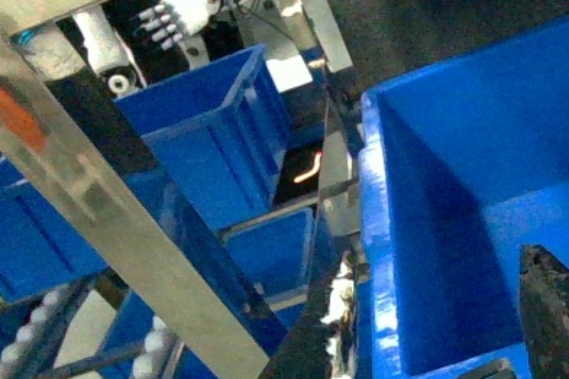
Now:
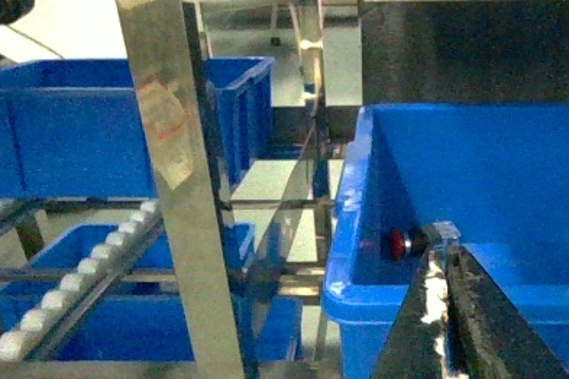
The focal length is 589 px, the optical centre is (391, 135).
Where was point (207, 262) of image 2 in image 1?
[249, 361]
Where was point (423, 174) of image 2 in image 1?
[455, 139]
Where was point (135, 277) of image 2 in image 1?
hidden
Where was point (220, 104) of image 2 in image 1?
[220, 126]
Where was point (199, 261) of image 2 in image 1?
[239, 363]
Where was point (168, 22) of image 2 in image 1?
[75, 150]
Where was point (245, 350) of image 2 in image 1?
out of view
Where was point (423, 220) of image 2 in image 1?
[472, 185]
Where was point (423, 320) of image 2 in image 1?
on the gripper
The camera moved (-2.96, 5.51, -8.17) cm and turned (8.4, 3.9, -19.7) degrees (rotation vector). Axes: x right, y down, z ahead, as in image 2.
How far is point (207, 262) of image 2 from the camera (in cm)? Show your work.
Same point in image 1: (249, 361)
Lens distortion: small
With the camera's turn undone = (249, 361) rotated by (-8.4, -3.9, 19.7) degrees = (106, 396)
Parallax in y = 396 - 262 = 134 px
Pixels from centre = 396 - 135 = 261 px
Depth = (focal length * move down - pixels from centre * move ahead) / parallax = (589 * 5.51 - 261 * (-8.17)) / 134 = (3245.39 - (-2132.37)) / 134 = 5377.76 / 134 = 40.1 cm
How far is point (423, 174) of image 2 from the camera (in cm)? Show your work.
Same point in image 1: (455, 139)
Lens distortion: small
With the camera's turn undone = (455, 139) rotated by (-8.4, -3.9, 19.7) degrees = (396, 239)
Parallax in y = 239 - 174 = 65 px
Pixels from centre = 239 - 135 = 104 px
Depth = (focal length * move down - pixels from centre * move ahead) / parallax = (589 * 5.51 - 104 * (-8.17)) / 65 = (3245.39 - (-849.68)) / 65 = 4095.07 / 65 = 63.0 cm
